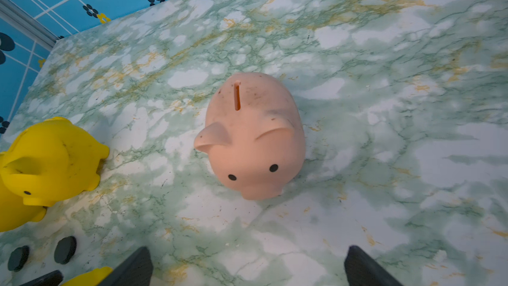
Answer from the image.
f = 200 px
remaining stroke from the fingertips to the yellow piggy bank located at column 47, row 167: 16.2 cm
gap fingertips the pale pink piggy bank located at column 250, row 138: 8.1 cm
the yellow piggy bank located at column 47, row 167 sideways correction: 26.5 cm left
